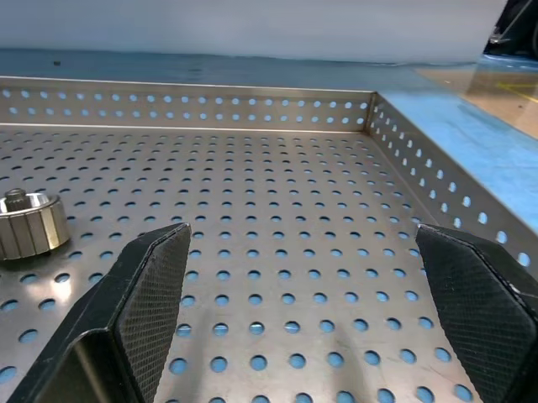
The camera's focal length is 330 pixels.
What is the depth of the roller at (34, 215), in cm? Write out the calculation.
Actual size: about 3.4 cm
Endpoints: (34, 192), (34, 255)
Size in the image = 255 - 192 = 63 px
Distance = focal length * actual size / size in the image = 330 * 3.4 / 63 = 17.8 cm
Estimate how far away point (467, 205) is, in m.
0.186
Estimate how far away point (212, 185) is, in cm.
23.5
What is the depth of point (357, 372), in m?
0.133
